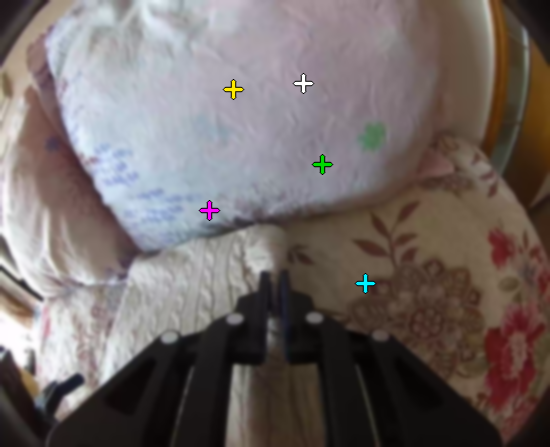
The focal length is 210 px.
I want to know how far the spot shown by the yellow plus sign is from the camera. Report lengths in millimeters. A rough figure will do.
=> 100 mm
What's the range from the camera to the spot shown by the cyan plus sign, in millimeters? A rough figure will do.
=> 174 mm
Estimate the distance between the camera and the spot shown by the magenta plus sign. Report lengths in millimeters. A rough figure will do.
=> 180 mm
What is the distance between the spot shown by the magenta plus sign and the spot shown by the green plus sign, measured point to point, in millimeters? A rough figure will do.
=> 103 mm
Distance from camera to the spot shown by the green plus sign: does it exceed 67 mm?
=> Yes
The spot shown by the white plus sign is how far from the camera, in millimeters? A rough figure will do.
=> 98 mm
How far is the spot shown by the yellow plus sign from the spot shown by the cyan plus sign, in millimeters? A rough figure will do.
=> 183 mm
